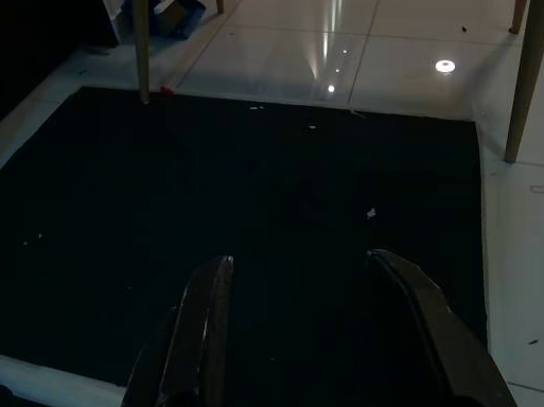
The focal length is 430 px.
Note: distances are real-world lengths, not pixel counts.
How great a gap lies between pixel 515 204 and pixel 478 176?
0.357 ft

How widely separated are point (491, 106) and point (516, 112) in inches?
9.62

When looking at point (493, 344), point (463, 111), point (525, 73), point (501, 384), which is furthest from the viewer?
point (463, 111)

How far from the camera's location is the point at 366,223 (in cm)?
101.8

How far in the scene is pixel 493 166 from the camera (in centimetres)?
110.2

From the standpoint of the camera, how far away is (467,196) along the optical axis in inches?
41.09

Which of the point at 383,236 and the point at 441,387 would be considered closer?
the point at 441,387

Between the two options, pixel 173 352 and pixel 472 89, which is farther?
pixel 472 89

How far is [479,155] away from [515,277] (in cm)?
35.5

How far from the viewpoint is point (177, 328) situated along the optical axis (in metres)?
0.08

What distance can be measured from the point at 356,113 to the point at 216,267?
1.24m

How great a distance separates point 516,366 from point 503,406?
89.5cm

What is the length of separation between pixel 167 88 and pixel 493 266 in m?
1.11

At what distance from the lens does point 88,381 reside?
86.0 centimetres

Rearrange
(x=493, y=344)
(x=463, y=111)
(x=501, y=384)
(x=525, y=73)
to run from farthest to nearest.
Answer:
(x=463, y=111) > (x=525, y=73) > (x=493, y=344) > (x=501, y=384)

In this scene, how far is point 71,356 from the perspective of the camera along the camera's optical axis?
0.89 meters

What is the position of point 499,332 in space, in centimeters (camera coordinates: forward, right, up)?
(84.5, 44.2, -25.0)

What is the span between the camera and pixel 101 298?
0.96 metres

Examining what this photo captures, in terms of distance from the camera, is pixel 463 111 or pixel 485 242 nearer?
pixel 485 242

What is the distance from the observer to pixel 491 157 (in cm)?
112.1

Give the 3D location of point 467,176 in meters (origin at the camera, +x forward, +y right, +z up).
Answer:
(1.086, 0.485, 0.067)

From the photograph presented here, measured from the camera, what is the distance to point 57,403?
0.84 meters

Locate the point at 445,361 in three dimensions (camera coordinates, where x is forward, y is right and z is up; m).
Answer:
(0.069, 0.028, -0.025)
